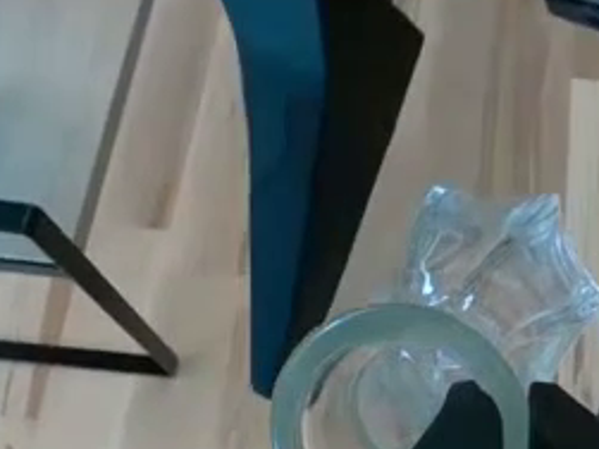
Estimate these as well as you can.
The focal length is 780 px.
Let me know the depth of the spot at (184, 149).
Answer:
I'd say 18.8 inches.
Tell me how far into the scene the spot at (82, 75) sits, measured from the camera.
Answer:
It's 12.8 inches away.
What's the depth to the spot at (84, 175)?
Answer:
I'd estimate 12.0 inches.
